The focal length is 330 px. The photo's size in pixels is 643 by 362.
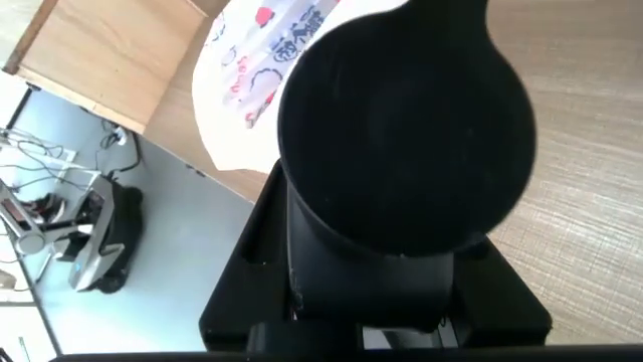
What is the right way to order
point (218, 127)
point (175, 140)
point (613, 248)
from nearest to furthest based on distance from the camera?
point (613, 248)
point (218, 127)
point (175, 140)

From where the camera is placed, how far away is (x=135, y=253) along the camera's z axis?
1.855 m

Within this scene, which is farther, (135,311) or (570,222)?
(135,311)

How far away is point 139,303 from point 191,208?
1.884 feet

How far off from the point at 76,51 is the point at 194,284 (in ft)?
3.734

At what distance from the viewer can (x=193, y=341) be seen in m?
1.416

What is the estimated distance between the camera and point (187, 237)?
5.361 feet

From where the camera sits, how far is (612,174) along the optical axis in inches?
11.17

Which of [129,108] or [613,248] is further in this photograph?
[129,108]

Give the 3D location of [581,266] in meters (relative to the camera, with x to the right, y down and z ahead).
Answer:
(0.221, 0.075, 0.275)

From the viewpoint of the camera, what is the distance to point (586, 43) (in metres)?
0.329

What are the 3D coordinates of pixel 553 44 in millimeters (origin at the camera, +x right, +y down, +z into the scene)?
(248, -141, 346)

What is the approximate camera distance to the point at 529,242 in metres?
0.300

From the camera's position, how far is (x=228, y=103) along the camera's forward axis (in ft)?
1.600

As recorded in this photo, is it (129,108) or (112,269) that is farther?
(112,269)

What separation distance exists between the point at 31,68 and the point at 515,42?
800 millimetres

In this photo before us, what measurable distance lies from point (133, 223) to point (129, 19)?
139.7cm

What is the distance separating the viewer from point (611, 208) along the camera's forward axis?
0.277 metres

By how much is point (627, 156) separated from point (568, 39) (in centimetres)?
13.8

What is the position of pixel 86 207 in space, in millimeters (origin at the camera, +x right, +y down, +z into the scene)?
(-1287, 164, 1812)

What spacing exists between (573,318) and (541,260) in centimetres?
4.9

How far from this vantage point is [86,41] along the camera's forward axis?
0.659 m

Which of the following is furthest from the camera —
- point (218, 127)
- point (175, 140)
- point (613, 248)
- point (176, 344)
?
point (176, 344)
